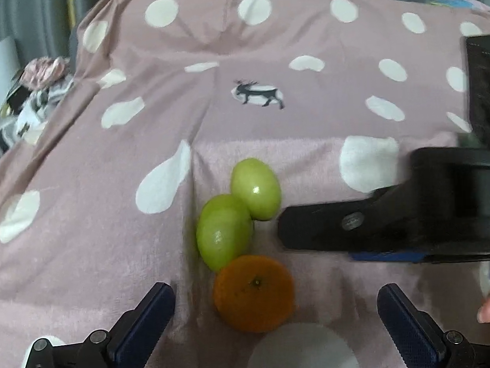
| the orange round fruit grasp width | 4 centimeters. |
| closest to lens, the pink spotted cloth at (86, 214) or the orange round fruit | The orange round fruit. |
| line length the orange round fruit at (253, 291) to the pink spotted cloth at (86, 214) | 16 centimeters. |
